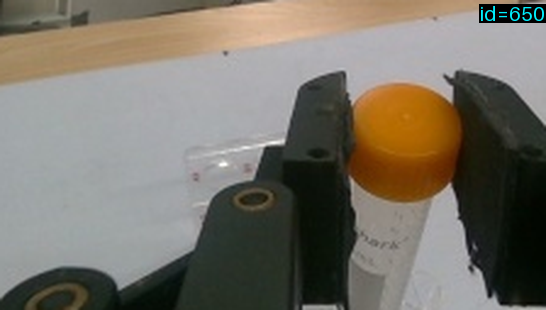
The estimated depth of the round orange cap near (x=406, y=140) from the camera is 9 cm.
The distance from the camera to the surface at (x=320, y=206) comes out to 7 cm.
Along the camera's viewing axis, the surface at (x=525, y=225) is 7 cm out.
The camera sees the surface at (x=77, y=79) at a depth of 42 cm.
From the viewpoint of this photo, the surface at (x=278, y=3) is 53 cm away.
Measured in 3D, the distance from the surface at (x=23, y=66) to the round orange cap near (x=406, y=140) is 45 cm.
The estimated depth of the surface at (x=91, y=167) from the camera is 36 cm.
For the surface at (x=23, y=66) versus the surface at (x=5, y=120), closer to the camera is the surface at (x=5, y=120).
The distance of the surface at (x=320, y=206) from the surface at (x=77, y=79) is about 38 cm.
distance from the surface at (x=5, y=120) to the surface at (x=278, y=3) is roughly 27 cm
